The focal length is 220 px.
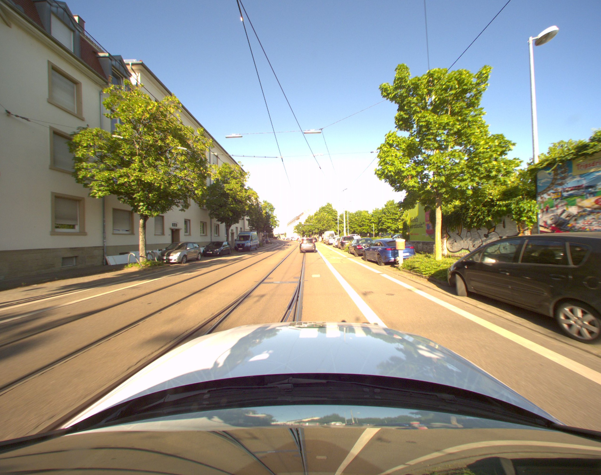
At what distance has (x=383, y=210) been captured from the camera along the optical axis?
71.1 meters

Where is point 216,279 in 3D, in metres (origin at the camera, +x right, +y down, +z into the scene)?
(-3.45, 1.68, 8.78)

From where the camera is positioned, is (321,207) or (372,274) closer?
(372,274)

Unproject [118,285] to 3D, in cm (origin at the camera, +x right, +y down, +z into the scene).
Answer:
(-707, 184, 853)

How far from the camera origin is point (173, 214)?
816 inches

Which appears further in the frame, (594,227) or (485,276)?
(594,227)

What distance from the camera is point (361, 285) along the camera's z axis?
7.13m

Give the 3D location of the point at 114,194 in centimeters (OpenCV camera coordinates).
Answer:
(-1042, -226, 1231)

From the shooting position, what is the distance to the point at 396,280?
808 cm

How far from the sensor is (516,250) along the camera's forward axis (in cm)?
423

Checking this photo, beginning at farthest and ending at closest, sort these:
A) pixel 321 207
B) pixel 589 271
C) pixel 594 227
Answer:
pixel 321 207 > pixel 594 227 > pixel 589 271

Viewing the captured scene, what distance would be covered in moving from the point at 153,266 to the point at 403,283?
1336 cm

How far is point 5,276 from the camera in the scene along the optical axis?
9078 millimetres

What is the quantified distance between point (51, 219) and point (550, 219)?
20208 mm

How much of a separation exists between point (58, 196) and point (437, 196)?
17411 mm

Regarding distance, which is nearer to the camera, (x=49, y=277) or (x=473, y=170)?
(x=473, y=170)

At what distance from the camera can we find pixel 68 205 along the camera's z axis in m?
11.8

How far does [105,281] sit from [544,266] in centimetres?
1383

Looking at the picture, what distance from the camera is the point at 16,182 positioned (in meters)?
9.53

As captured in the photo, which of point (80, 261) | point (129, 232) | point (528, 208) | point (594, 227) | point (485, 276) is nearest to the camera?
point (485, 276)

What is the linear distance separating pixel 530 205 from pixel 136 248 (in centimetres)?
2153

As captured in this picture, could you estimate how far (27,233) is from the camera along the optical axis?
9867 mm

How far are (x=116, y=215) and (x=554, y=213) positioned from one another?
21.5 m
